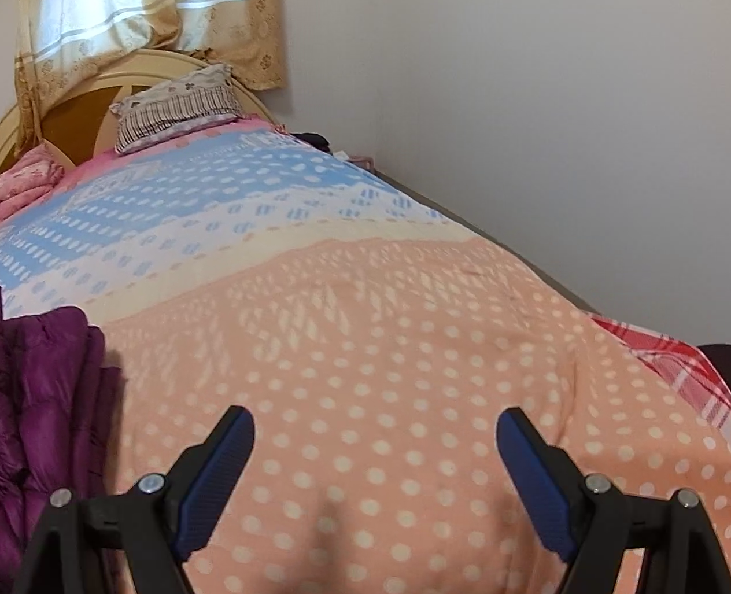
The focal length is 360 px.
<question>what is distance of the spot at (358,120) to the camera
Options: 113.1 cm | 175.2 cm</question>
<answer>175.2 cm</answer>
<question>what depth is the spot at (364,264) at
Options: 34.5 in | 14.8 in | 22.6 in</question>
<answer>14.8 in</answer>
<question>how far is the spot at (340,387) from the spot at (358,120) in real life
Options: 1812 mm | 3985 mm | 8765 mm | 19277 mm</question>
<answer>1812 mm</answer>
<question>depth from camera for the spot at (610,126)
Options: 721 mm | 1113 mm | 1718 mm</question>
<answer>721 mm</answer>
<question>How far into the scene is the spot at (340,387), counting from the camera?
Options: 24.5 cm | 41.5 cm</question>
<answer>24.5 cm</answer>
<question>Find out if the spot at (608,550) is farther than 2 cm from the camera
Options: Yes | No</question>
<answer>Yes</answer>
